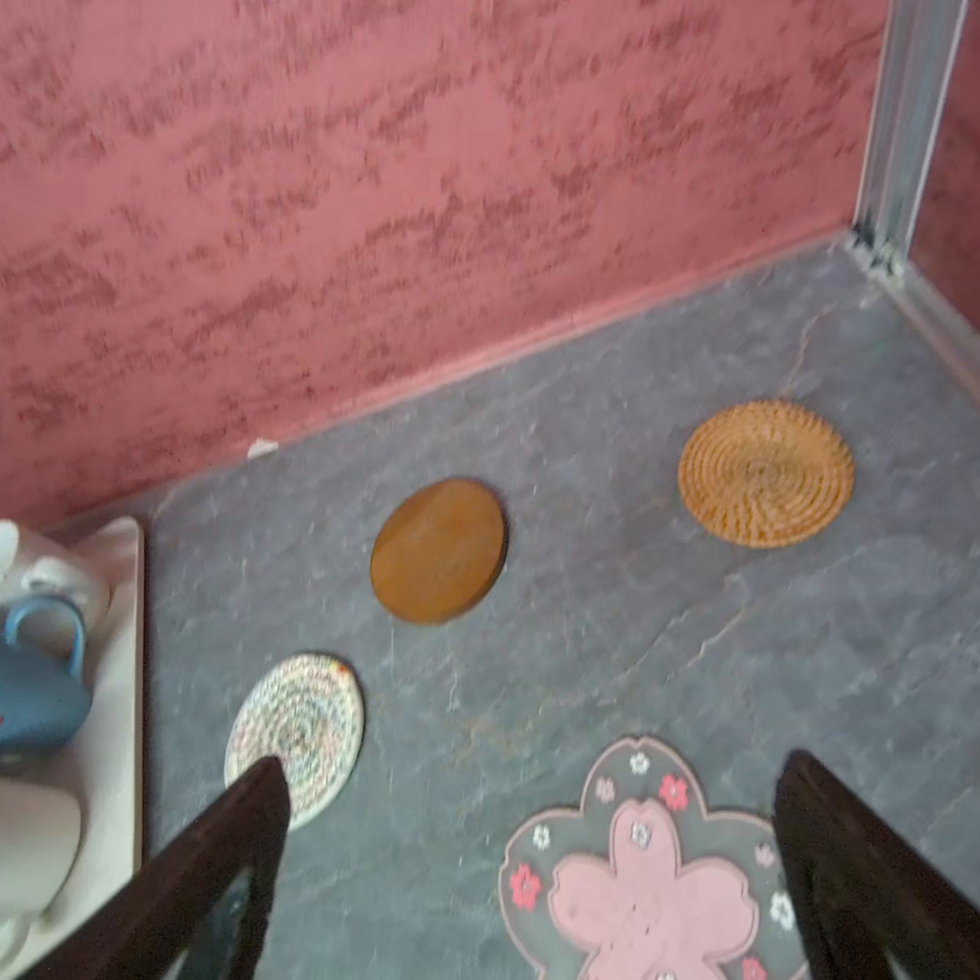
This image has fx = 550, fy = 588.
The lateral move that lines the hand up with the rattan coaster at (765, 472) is 16.5 cm right.
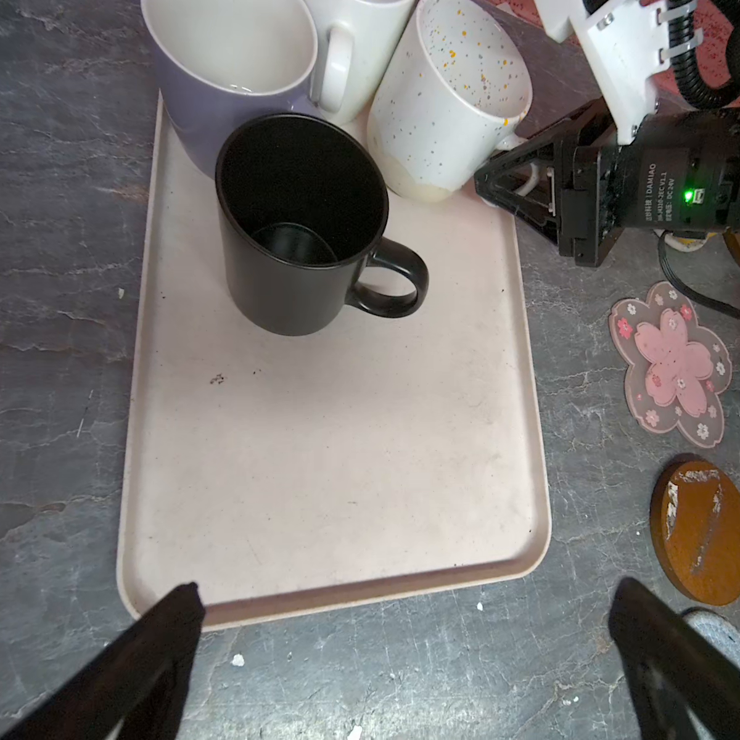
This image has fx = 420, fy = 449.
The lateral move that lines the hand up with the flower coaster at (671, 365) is 25.8 cm right.
